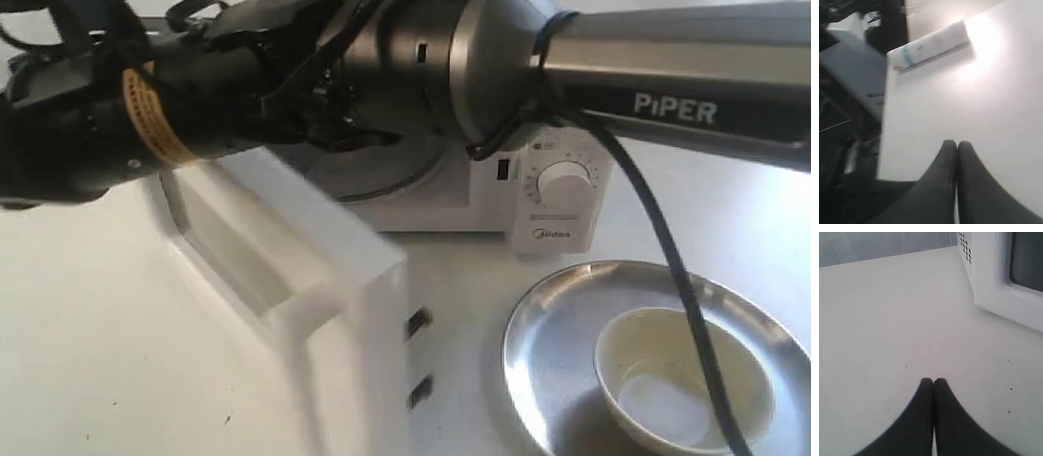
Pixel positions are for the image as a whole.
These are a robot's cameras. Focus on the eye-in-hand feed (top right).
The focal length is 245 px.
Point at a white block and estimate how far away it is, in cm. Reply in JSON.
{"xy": [932, 47], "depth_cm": 74.1}
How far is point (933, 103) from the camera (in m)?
0.61
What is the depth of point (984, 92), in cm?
56.3
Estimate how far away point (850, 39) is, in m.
1.41
